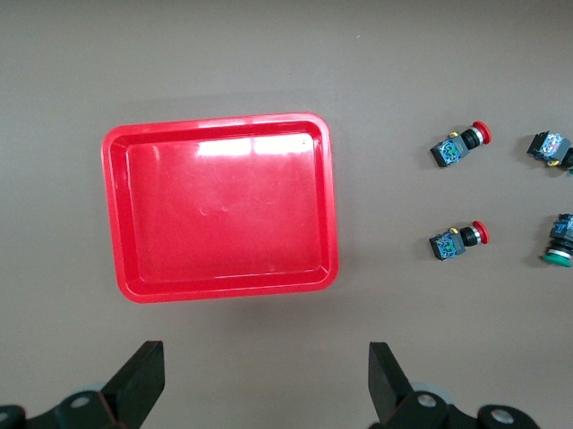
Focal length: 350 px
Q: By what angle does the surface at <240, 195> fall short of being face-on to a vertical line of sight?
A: around 0 degrees
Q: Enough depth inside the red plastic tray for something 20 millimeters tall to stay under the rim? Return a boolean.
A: true
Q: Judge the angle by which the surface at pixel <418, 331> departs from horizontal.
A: around 0 degrees
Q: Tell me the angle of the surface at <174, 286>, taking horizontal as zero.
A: around 71 degrees
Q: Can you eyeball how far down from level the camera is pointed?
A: around 85 degrees
